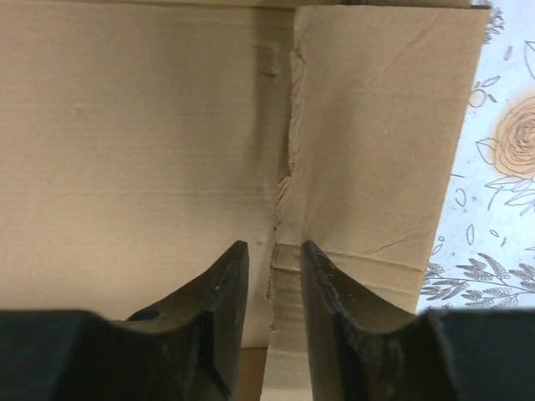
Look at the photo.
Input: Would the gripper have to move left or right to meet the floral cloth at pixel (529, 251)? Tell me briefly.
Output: For the floral cloth at pixel (529, 251), it's right.
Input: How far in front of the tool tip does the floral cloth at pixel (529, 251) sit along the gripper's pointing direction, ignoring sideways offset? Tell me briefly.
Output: About 0.029 metres.
